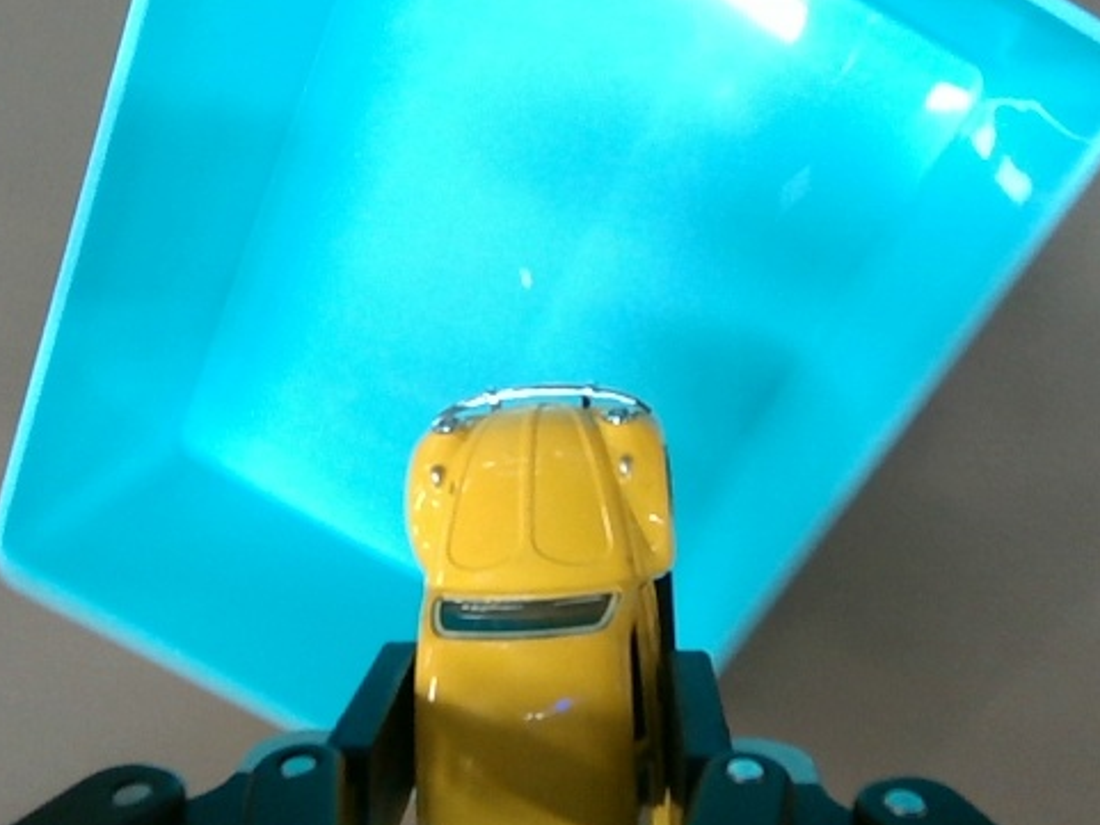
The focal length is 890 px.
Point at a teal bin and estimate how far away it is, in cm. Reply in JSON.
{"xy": [666, 119], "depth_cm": 32.8}
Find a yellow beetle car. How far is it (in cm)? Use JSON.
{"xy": [538, 485], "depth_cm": 14.8}
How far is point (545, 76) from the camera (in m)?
0.33
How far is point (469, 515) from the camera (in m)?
0.15
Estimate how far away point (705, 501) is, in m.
0.38
